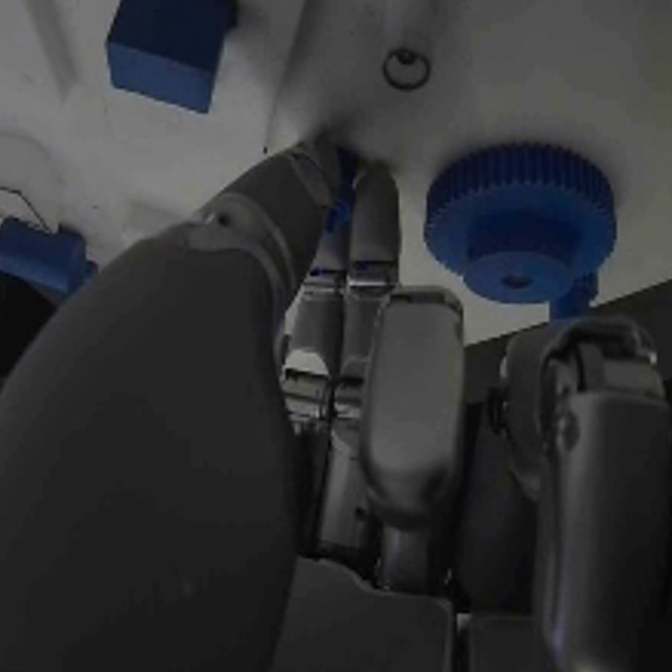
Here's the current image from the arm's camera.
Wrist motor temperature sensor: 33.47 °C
distance camera the blue gear located at 520,219
(in cm) No need to be exact.
11 centimetres
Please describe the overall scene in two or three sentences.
A dark, jointed robotic hand reaches over a pale surface, with its thumb and fingertips brought close together. Several blue objects are visible around it, including a toothed wheel on the right and a box-shaped piece at the upper left. A small dark ring also appears near the top, and the lighting is dim.
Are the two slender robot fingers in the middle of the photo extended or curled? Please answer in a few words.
They are extended.
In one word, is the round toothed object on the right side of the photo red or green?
Blue
Camera-to-point at 222,170 range in cm? No need to be exact.
14 centimetres
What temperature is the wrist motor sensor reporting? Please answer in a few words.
33.47 °C
